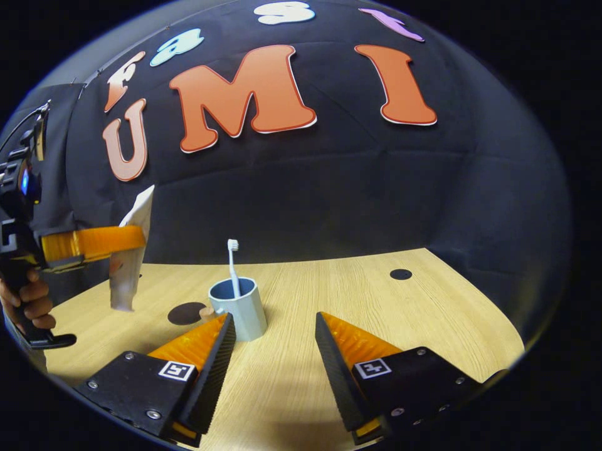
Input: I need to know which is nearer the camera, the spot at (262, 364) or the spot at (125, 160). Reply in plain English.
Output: The spot at (262, 364) is closer.
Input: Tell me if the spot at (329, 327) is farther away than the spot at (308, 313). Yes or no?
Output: no
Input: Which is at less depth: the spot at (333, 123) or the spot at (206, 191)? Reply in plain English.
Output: The spot at (333, 123), by the look of it.
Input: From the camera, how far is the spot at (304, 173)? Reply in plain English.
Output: Around 0.467 meters.
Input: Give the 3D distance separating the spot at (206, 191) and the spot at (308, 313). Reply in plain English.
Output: Around 0.442 meters.
